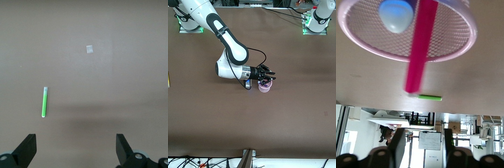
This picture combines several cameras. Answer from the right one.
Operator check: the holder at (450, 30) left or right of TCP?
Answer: Right.
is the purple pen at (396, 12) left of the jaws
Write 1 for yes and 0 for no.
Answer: 1
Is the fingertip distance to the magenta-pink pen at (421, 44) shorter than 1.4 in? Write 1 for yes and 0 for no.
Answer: 0
